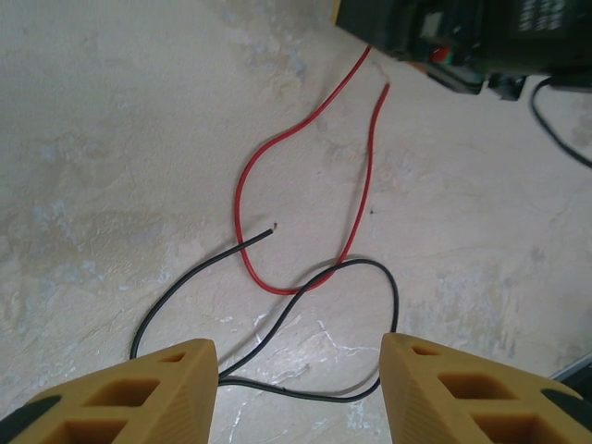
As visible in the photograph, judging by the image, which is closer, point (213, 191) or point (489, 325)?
point (213, 191)

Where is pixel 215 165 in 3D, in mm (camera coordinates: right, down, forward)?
(-46, -33, 218)

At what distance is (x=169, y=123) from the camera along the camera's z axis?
0.207 m

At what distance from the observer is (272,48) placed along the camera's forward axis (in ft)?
0.786

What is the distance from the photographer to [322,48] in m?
0.258

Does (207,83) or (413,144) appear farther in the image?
(413,144)

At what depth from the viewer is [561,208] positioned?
38.8 cm

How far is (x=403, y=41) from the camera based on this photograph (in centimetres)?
16.5

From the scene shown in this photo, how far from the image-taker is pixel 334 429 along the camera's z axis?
0.245m

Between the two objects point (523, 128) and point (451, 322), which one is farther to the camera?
point (523, 128)

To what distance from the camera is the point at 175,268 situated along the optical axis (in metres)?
0.204

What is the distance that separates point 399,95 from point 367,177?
8.0 centimetres

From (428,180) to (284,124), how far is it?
135 millimetres

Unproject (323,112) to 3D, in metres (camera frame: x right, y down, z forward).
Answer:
(0.022, -0.076, 0.255)

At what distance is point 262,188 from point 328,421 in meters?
0.163

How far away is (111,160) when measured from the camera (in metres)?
0.192

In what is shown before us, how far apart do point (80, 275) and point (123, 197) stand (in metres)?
0.045
